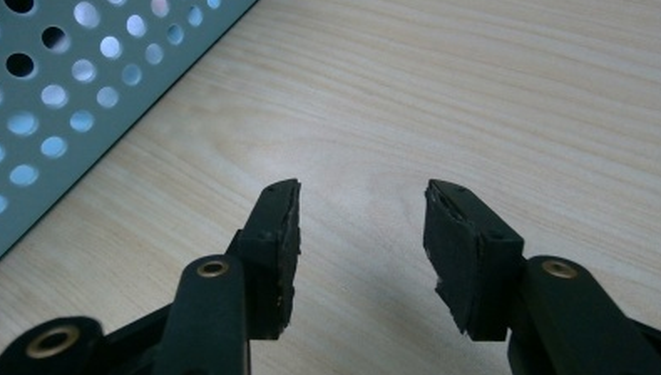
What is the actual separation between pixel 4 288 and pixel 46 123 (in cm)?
6.9

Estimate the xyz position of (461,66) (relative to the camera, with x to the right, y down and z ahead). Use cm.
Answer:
(6.5, -6.0, 17.9)

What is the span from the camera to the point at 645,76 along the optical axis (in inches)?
6.49

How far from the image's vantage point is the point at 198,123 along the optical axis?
178 millimetres

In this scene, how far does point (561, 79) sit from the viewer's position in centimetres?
16.9

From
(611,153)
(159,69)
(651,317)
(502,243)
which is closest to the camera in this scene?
(502,243)

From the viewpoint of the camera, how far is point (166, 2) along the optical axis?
16.5cm

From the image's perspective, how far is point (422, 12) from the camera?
7.91 inches

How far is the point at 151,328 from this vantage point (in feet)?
0.212

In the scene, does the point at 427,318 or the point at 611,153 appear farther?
the point at 611,153

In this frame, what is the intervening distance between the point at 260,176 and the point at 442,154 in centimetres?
7.9

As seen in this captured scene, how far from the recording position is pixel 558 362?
0.051 m

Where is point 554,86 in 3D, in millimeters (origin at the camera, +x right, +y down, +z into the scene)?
(104, -47, 167)

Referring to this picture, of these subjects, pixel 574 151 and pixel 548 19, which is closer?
pixel 574 151

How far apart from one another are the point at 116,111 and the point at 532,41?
0.205 meters

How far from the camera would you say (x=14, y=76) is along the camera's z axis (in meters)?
0.125

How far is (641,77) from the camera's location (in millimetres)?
165

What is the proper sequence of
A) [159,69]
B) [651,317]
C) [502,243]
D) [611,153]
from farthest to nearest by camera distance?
[159,69]
[611,153]
[651,317]
[502,243]

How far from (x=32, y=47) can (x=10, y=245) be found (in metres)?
0.082

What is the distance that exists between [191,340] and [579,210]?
144 millimetres

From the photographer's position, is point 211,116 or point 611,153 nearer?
point 611,153

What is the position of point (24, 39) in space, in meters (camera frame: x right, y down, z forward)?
(-0.105, -0.051, 0.123)

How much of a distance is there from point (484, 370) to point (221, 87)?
16.8 centimetres
